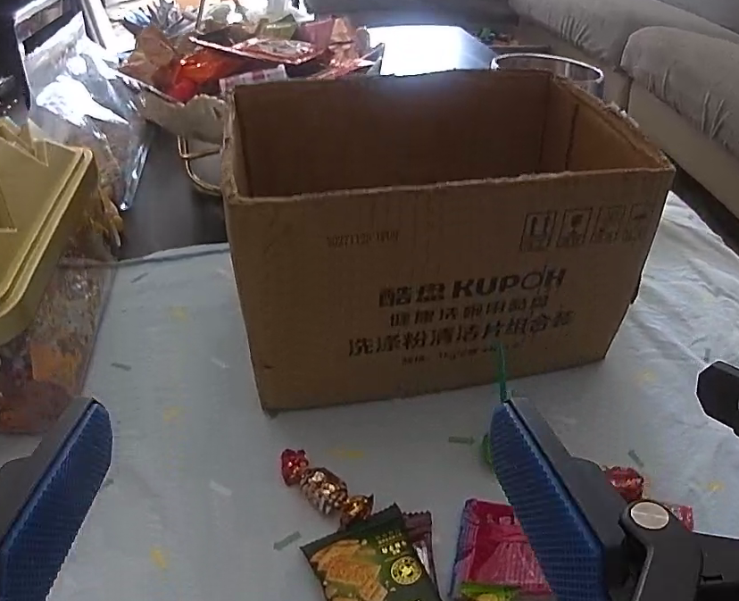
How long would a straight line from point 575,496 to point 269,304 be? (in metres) 0.199 metres
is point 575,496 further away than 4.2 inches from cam No
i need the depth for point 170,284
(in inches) 16.2 inches
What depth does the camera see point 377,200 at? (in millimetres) 231 millimetres
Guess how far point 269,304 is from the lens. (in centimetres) 26.2 centimetres
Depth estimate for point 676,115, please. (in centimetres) 107.1 centimetres
